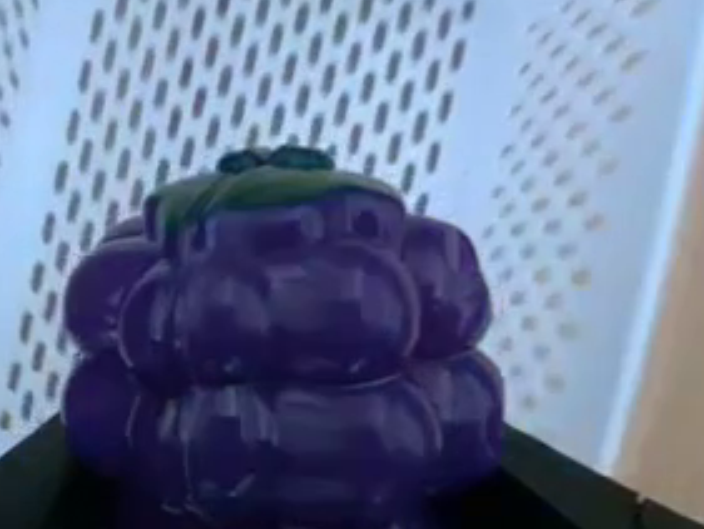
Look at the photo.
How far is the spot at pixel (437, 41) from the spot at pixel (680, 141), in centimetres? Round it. 9 centimetres
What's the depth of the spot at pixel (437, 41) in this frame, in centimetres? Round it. 23 centimetres
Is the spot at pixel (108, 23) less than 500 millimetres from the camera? Yep
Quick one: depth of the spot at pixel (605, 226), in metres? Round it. 0.17 metres
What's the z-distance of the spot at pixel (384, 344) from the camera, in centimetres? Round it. 8 centimetres
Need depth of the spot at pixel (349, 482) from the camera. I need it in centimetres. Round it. 8 centimetres
